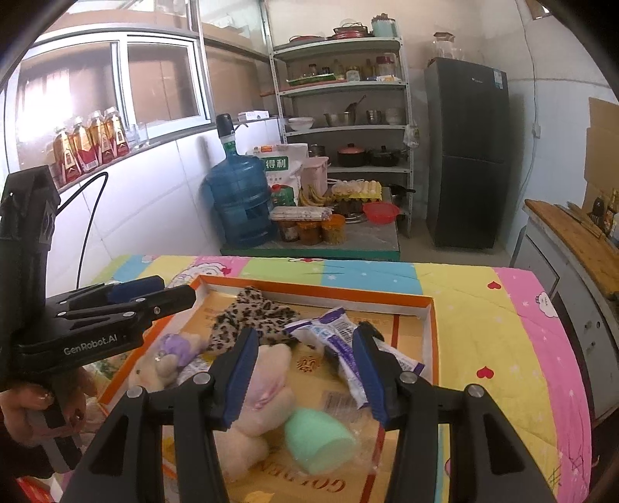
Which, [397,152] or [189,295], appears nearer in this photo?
[189,295]

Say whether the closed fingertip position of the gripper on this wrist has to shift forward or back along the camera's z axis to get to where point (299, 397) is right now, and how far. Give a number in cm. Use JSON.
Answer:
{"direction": "forward", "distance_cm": 5.5}

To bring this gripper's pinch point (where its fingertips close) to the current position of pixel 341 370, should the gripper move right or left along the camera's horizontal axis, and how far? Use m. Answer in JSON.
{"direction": "right", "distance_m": 0.026}

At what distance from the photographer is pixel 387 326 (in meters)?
0.233

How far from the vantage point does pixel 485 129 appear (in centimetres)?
104.1

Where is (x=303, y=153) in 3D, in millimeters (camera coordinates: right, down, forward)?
(-19, -630, 1173)

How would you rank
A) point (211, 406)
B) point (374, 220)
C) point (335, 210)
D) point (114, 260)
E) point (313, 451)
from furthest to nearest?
point (335, 210) → point (374, 220) → point (114, 260) → point (313, 451) → point (211, 406)

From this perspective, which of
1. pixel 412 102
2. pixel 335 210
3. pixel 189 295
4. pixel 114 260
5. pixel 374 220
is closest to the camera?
pixel 189 295

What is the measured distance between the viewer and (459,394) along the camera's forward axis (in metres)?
0.066

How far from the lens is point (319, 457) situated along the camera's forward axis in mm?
113

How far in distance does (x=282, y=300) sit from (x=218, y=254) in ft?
2.914

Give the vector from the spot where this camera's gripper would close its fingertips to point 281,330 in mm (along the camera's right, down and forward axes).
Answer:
(-25, 21, 95)

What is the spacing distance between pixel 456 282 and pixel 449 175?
4.888 ft

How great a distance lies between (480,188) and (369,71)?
1.275m

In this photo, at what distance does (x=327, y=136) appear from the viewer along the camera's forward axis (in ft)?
6.013

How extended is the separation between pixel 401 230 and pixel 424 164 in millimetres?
638

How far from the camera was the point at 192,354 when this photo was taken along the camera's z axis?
201mm

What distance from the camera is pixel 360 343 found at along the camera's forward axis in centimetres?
10.4

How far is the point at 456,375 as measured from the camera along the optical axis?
6.79 inches

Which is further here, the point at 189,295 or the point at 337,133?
the point at 337,133

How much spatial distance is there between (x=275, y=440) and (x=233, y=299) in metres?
0.192

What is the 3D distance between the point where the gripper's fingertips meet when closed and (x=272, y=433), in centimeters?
10.3

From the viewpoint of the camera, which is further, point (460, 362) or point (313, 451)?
point (460, 362)

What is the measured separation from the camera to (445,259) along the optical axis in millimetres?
1585

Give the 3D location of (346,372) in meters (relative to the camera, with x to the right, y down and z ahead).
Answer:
(0.029, 0.077, 0.166)

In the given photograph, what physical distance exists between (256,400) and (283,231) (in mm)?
910

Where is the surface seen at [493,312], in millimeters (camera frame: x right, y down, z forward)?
(225, 50, 218)
